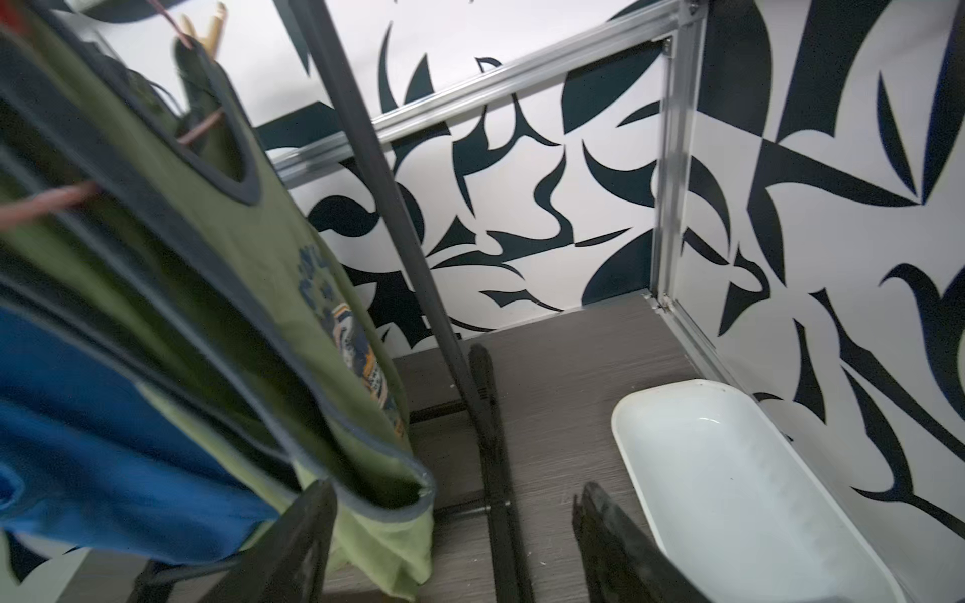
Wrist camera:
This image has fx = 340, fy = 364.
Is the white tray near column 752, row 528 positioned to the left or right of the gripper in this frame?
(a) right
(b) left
(a)
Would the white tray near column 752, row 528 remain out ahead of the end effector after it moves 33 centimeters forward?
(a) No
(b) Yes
(a)
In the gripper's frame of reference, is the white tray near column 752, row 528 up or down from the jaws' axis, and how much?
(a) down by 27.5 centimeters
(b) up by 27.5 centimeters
(a)
